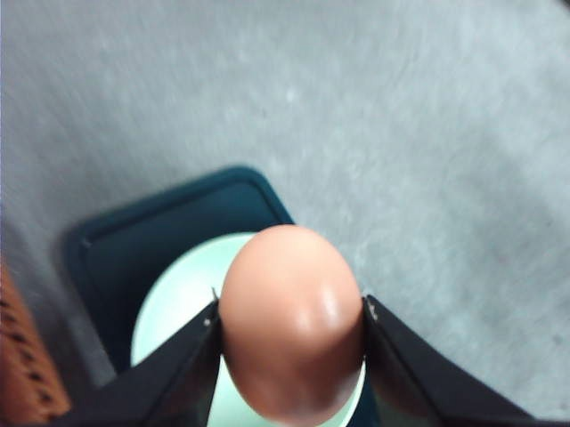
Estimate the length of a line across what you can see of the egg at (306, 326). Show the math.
Actual size: about 3.9 cm
Opposite edges: (222, 326), (362, 326)
Size in pixels = 362 - 222 = 140 px
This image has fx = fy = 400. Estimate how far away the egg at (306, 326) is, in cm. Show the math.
Distance = focal length * actual size / size in pixels = 400 * 3.9 / 140 = 11.1 cm
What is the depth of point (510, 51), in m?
0.567
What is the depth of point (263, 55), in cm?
42.3
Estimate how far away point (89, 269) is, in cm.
28.0
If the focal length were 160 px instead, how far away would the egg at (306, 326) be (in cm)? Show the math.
Distance = focal length * actual size / size in pixels = 160 * 3.9 / 140 = 4.5 cm
